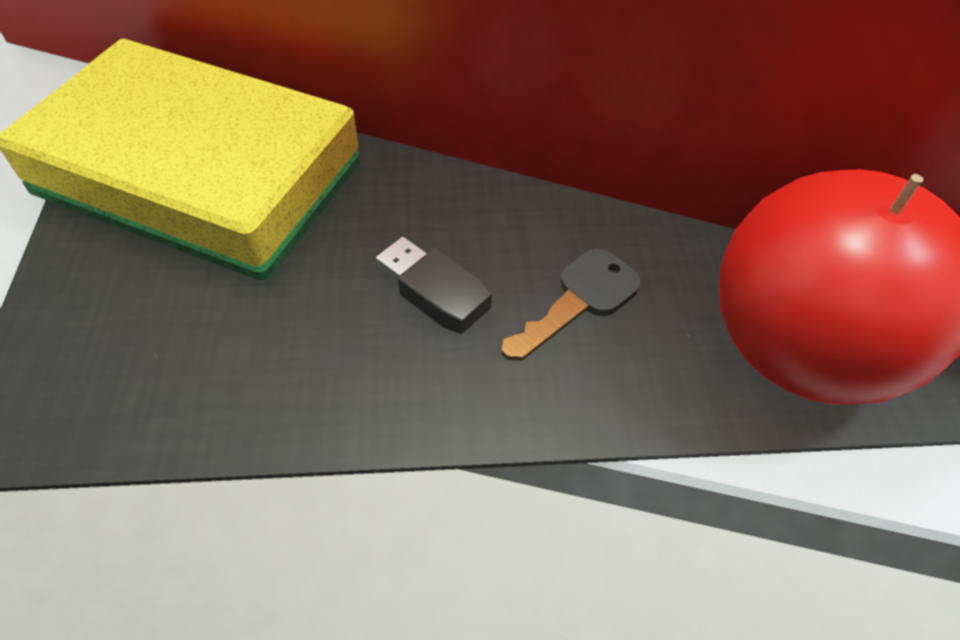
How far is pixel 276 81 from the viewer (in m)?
0.263

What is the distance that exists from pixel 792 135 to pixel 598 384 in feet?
0.305

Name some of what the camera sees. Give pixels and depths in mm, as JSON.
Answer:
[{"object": "plug", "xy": [436, 285], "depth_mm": 214}]

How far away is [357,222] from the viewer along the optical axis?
242 mm

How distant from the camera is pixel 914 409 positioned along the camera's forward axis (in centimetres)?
20.4

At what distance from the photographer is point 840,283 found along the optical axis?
16.4cm

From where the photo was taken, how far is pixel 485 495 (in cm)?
108.1

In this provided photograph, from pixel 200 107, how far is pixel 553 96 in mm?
117

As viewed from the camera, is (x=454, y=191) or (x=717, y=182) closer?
(x=717, y=182)

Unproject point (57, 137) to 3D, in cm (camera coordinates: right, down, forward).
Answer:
(-13.4, -5.8, 22.7)

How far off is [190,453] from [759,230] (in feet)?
0.525

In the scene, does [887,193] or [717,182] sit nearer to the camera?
[887,193]

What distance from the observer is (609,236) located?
24.0cm

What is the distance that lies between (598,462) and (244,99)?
0.543ft

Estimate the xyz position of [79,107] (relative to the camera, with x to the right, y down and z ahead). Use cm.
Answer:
(-13.2, -7.0, 23.6)

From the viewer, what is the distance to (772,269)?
0.573 ft

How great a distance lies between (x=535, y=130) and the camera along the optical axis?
0.240 m

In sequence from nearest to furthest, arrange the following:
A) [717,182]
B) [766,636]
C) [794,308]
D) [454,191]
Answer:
[794,308], [717,182], [454,191], [766,636]
